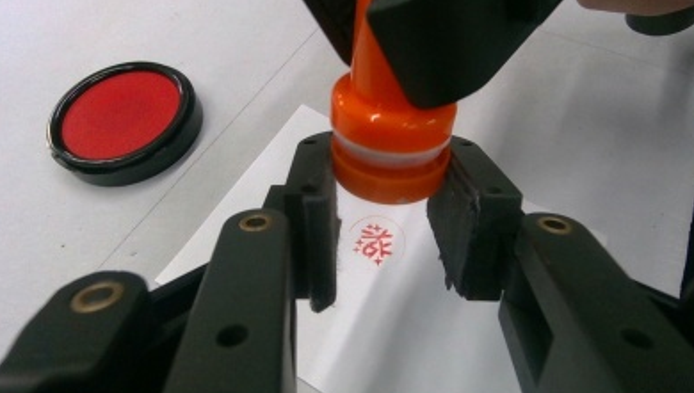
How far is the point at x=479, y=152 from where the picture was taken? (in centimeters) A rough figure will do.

9

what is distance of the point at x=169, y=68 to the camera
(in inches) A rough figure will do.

8

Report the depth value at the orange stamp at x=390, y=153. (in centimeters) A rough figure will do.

8

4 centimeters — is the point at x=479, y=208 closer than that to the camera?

no

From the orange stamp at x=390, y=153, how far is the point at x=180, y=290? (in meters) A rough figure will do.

0.05

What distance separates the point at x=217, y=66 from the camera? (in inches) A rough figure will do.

9

